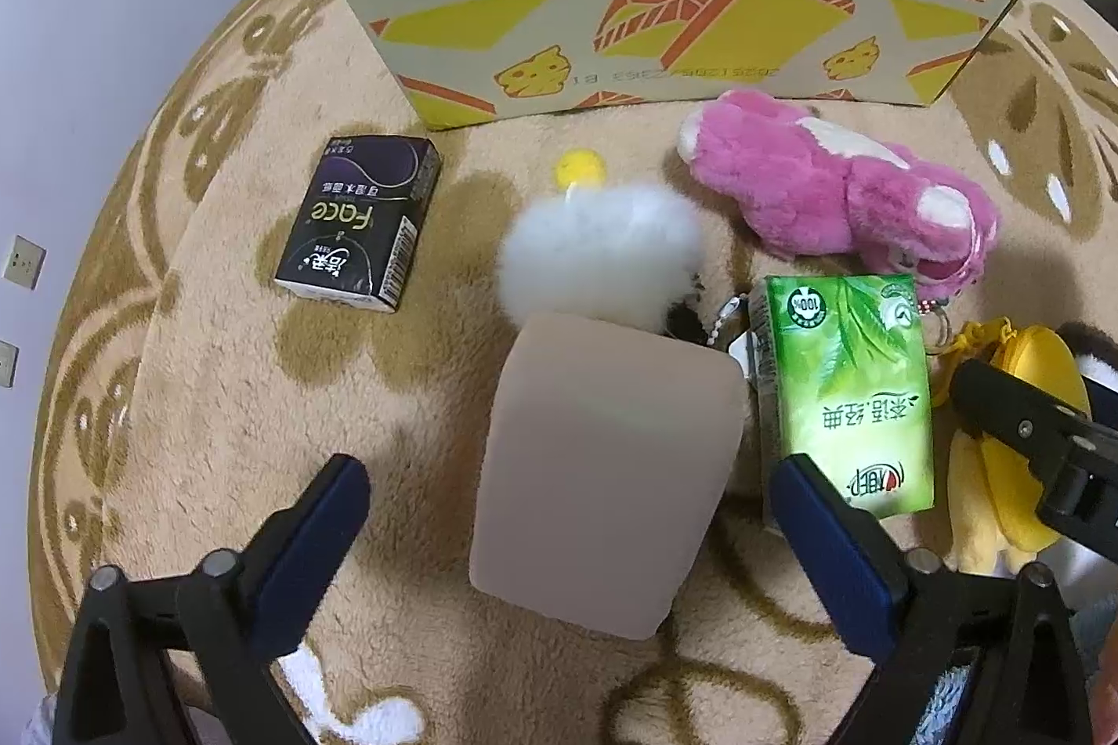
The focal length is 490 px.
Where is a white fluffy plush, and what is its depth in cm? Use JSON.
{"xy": [602, 256], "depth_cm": 11.8}
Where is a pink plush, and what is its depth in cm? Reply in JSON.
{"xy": [834, 199], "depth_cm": 12.3}
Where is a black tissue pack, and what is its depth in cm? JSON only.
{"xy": [356, 219], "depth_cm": 15.5}
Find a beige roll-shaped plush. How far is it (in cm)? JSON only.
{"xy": [609, 472], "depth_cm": 9.1}
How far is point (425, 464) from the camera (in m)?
0.15
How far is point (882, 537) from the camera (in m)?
0.07
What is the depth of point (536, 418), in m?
0.09
